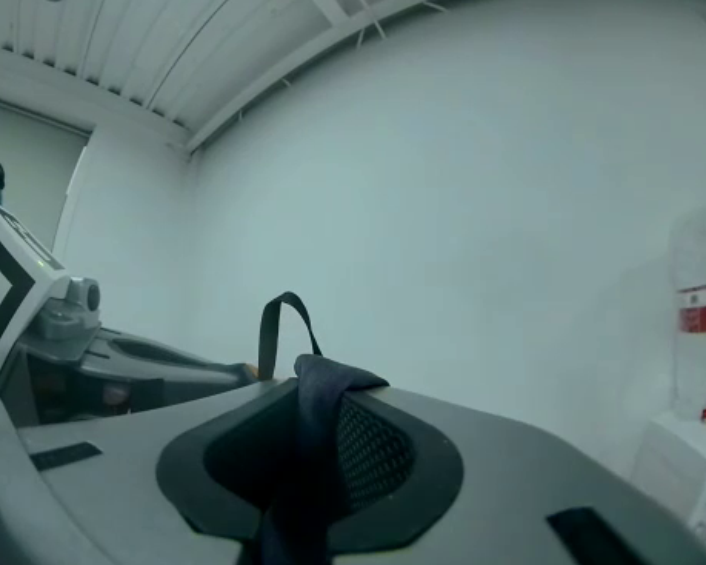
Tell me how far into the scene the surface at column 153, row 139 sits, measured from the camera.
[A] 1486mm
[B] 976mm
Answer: [A] 1486mm
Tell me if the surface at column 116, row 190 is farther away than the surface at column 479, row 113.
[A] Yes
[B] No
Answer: [A] Yes
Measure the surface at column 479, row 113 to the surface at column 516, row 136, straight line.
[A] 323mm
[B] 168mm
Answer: [B] 168mm
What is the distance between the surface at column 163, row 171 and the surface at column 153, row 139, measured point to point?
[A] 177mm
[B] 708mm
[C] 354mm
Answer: [C] 354mm
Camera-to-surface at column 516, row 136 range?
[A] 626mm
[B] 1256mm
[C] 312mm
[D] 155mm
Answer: [A] 626mm
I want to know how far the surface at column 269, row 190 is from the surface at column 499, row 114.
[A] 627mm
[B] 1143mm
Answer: [B] 1143mm
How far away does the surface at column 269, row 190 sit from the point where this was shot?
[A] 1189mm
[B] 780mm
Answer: [A] 1189mm
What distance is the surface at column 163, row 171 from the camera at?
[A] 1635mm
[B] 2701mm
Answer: [A] 1635mm
